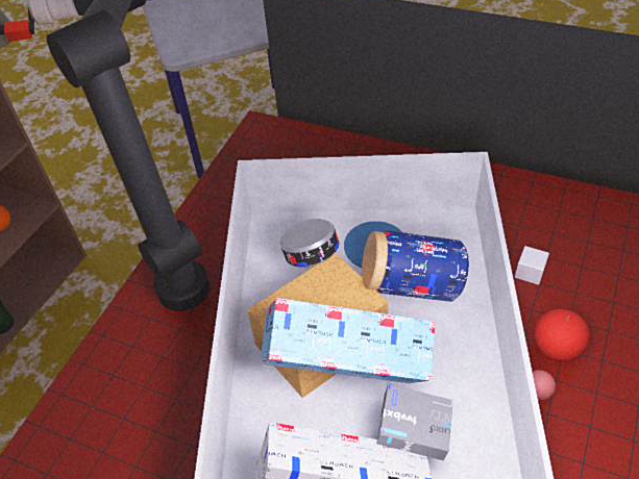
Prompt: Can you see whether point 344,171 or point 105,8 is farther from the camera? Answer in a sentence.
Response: Point 344,171 is further away.

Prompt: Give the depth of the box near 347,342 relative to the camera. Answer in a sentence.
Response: It's about 33.1 in away.

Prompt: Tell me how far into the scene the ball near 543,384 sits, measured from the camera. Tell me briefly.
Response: Depth: 36.2 in.

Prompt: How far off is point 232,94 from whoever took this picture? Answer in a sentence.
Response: The camera is 105.0 in from point 232,94.

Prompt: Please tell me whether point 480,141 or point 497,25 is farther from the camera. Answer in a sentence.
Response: Point 480,141, it's more distant.

